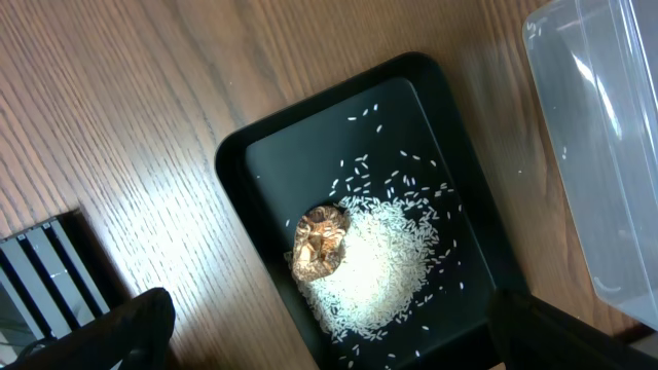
### With 0.4 metres more along my pointing direction, would I still be short of the black tray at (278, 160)? True or false?
False

### The black tray sideways from the fingers: how far in m? A rough figure will do. Use signs: + is right.
-0.04

